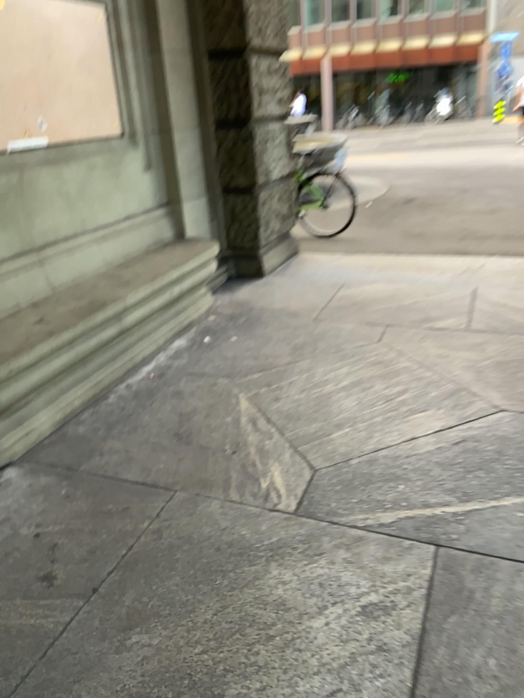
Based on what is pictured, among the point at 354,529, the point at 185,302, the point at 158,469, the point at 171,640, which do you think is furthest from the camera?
the point at 185,302

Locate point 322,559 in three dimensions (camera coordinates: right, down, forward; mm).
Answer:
(200, 711, 1909)

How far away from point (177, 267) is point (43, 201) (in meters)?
0.87

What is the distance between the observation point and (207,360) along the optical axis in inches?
134

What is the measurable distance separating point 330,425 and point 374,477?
1.37ft

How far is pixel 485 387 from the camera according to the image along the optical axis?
2883 mm

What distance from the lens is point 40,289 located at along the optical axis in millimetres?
3104

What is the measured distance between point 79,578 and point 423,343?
2296 millimetres

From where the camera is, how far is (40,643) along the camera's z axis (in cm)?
168

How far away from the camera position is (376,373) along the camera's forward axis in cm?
310

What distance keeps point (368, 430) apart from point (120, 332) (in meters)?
1.42

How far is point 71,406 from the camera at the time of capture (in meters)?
2.90

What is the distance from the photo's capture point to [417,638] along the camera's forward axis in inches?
63.4

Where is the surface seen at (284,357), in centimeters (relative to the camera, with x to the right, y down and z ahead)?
(13, 9, 337)

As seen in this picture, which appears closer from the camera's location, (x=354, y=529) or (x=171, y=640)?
(x=171, y=640)

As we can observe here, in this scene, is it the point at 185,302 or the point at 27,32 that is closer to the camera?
the point at 27,32

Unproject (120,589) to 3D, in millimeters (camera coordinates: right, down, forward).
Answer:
(-443, 780, 1839)

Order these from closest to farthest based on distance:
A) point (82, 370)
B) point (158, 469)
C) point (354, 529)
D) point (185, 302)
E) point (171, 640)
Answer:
point (171, 640) → point (354, 529) → point (158, 469) → point (82, 370) → point (185, 302)

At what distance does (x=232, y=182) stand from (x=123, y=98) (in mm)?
1273

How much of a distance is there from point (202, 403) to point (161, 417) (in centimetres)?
22

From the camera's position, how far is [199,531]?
6.75 ft

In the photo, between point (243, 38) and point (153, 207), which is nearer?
point (153, 207)

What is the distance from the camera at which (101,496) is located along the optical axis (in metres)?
2.28
